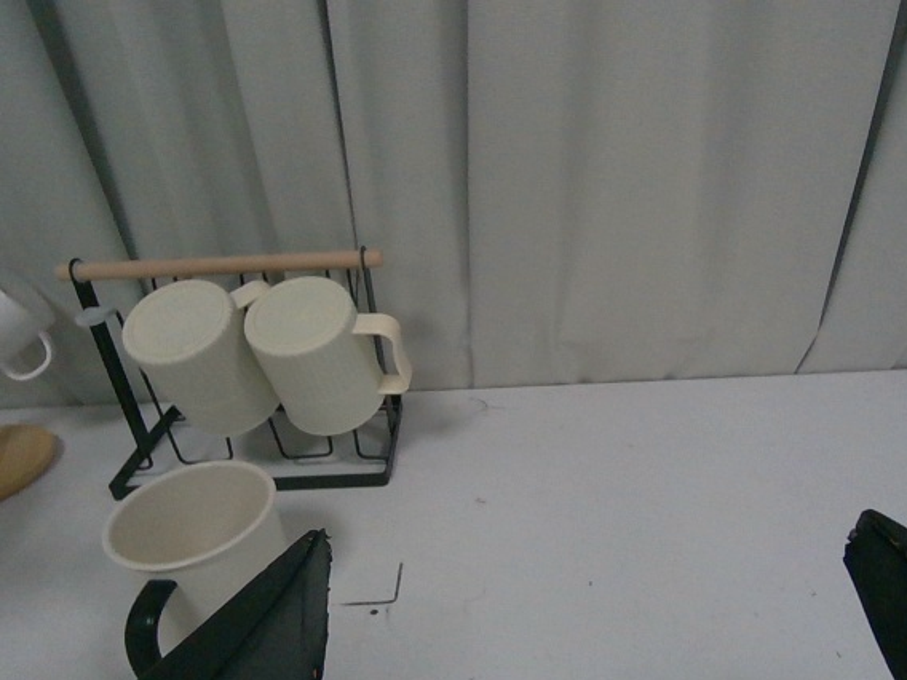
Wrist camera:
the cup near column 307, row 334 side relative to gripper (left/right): Left
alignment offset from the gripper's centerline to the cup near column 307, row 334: Left: 0.147 metres and down: 0.112 metres
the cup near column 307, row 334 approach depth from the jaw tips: 0.314 metres
